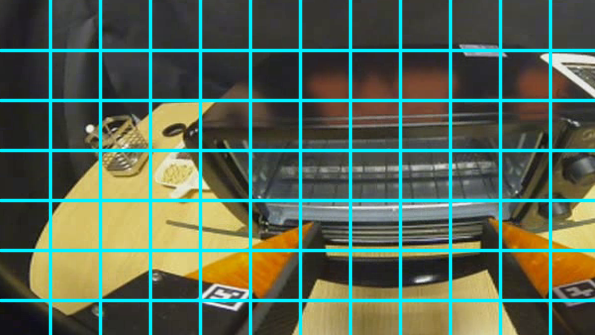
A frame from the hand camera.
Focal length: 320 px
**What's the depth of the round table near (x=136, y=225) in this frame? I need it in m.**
roughly 0.472 m

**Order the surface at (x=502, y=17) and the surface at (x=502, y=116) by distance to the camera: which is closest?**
the surface at (x=502, y=116)

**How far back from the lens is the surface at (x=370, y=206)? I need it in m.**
roughly 0.368 m

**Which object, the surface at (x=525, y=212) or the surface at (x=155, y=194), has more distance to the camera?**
the surface at (x=155, y=194)

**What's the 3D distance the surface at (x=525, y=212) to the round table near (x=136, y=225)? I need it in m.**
roughly 0.531 m

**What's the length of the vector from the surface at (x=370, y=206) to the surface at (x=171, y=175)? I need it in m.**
roughly 0.379 m

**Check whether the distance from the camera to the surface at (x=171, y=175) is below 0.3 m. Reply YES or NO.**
NO

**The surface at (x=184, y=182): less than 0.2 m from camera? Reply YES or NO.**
NO

